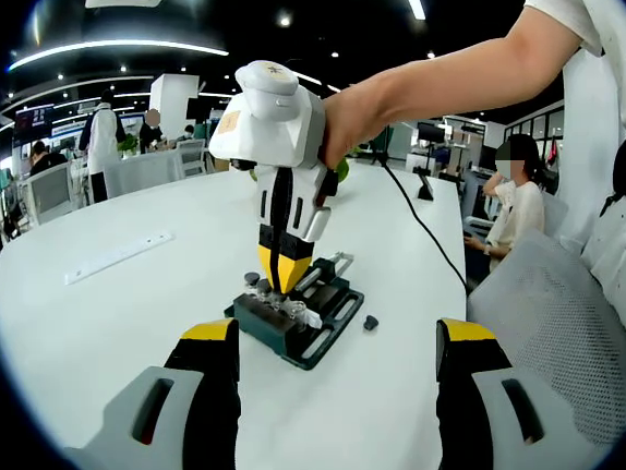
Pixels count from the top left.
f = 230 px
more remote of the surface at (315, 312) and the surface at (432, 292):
the surface at (432, 292)
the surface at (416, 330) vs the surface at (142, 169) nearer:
the surface at (416, 330)
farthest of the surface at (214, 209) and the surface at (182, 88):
the surface at (182, 88)
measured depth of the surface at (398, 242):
52 centimetres
